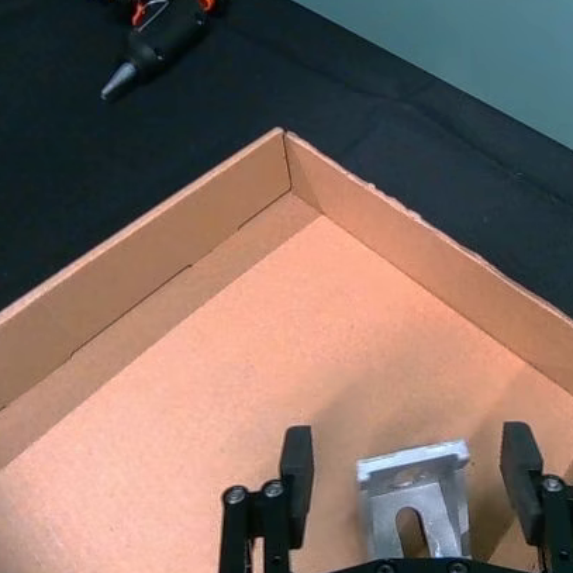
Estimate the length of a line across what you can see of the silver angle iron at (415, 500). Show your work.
Physical size ~ 3.5 cm
Endpoints: (361, 503), (466, 498)
Size in pixels = sqrt((466 - 361)**2 + (503 - 498)**2) = 105 px
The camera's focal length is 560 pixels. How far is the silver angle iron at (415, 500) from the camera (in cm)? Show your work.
Distance from the camera = focal length * physical size / size in pixels = 560 * 3.5 / 105 = 18.7 cm
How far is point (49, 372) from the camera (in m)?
0.227
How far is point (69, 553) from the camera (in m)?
0.189
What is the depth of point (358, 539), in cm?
19.4
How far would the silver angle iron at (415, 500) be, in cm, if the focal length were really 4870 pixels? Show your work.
Distance from the camera = focal length * physical size / size in pixels = 4870 * 3.5 / 105 = 162.3 cm
